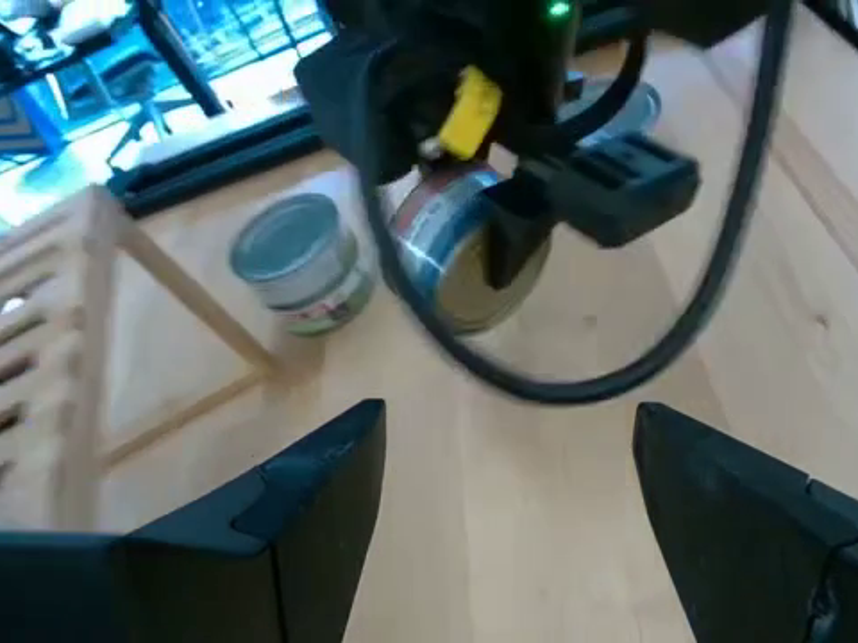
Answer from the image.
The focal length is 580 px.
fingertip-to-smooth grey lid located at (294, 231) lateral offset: Left 126 mm
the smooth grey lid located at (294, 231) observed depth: 402 mm
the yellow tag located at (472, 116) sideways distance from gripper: Left 6 mm
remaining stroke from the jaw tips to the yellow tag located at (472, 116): 129 mm
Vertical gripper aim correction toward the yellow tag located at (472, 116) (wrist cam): Up
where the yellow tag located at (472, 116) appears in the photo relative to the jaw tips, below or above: Above
